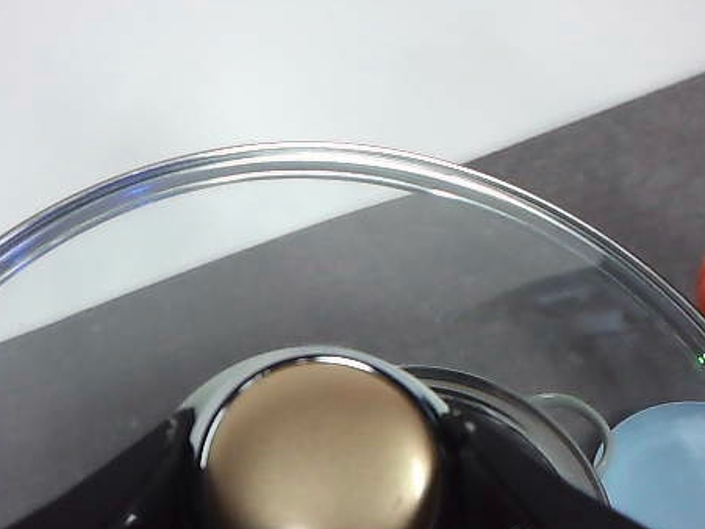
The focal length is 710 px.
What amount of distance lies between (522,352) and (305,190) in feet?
1.08

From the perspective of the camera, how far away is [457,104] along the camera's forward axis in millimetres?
855

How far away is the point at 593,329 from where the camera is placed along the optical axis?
0.64 meters

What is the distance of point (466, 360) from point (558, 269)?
153 mm

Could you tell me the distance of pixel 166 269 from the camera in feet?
2.65

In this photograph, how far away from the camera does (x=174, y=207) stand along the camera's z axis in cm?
77.1

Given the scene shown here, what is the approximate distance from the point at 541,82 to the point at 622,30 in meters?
0.12

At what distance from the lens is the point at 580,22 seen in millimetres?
861

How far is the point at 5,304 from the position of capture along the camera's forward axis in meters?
0.75

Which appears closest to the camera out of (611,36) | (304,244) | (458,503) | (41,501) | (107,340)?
(458,503)

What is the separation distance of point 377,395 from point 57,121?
0.64m

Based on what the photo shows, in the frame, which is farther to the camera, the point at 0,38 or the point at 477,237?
the point at 477,237

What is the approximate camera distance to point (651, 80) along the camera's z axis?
3.134 ft

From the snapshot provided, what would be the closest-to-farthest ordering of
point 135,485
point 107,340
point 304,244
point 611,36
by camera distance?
1. point 135,485
2. point 107,340
3. point 304,244
4. point 611,36

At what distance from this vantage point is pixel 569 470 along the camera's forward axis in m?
0.43

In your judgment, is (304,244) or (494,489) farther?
(304,244)

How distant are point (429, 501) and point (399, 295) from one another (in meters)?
0.63

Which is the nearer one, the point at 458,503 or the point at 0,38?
the point at 458,503

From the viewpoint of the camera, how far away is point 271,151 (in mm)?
203

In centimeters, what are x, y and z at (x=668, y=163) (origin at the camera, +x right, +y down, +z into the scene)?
(38.6, -12.3, 89.8)

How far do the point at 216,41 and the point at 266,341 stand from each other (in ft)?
0.98

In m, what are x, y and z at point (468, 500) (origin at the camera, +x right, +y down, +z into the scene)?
(0.019, 0.038, 0.115)

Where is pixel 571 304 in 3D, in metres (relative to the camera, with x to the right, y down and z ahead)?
(0.204, 0.038, 0.674)
